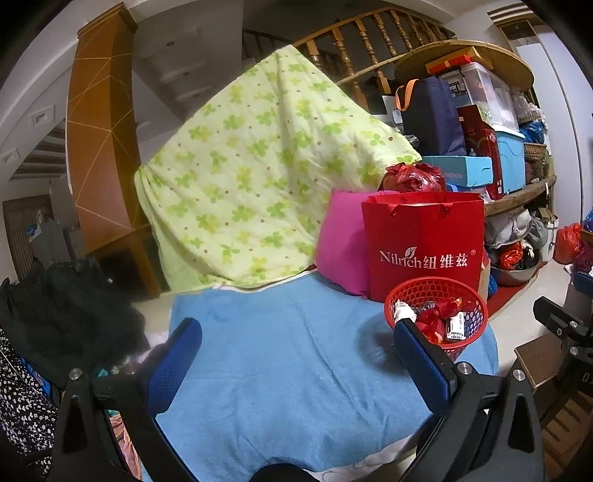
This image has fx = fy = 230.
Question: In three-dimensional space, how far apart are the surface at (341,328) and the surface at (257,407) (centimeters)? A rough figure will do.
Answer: Close to 32 centimeters.

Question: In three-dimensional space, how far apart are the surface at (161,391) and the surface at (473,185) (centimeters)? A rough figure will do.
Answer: Close to 92 centimeters.

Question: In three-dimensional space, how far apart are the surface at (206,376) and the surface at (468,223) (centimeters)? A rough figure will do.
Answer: Close to 78 centimeters.

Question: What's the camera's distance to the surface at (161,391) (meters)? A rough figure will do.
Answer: About 0.07 meters from the camera.

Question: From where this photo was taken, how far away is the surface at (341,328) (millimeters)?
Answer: Close to 622 millimeters.

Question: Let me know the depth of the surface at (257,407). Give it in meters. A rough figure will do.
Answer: Somewhere near 0.42 meters.

